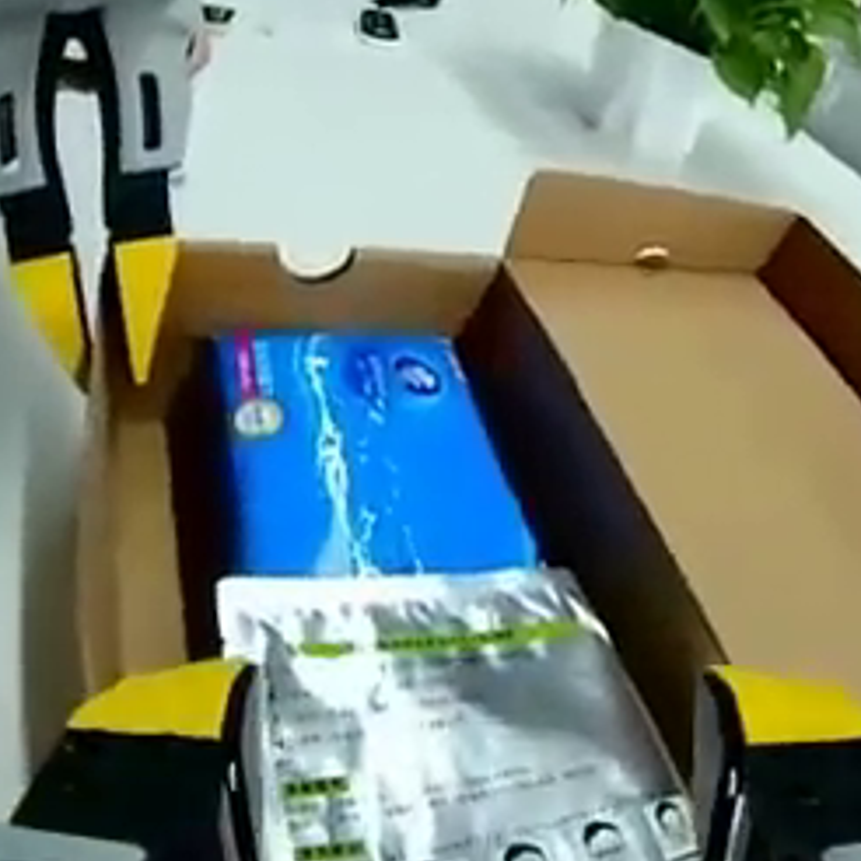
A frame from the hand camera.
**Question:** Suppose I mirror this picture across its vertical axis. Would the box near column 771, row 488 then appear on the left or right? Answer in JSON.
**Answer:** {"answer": "left"}

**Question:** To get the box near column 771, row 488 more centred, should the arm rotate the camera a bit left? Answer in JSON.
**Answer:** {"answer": "no"}

